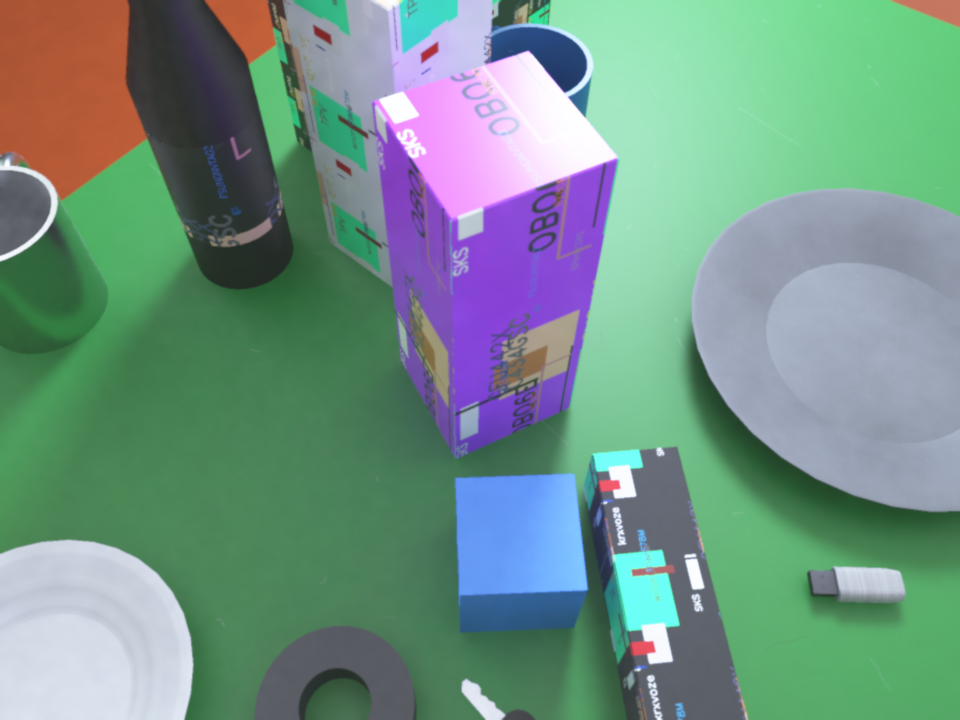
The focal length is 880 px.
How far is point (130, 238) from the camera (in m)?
0.558
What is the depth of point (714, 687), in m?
0.373
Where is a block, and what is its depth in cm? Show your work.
Pixel: (519, 553)
Opposite edges: (518, 476), (524, 629)
Size in pixels = sqrt((524 - 518)^2 + (629 - 476)^2) = 153 px
Physical size ≈ 7.4 cm
Depth = focal length * physical size / size in pixels = 880 * 7.4 / 153 = 42.6 cm
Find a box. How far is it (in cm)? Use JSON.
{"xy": [492, 243], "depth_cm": 33.9}
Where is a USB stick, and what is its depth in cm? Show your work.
Pixel: (857, 584)
Opposite edges: (809, 585), (903, 585)
Size in pixels = 903 - 809 = 94 px
Physical size ≈ 4.5 cm
Depth = focal length * physical size / size in pixels = 880 * 4.5 / 94 = 42.1 cm
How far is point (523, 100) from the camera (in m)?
0.352
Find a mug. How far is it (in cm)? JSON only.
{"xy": [44, 269], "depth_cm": 46.6}
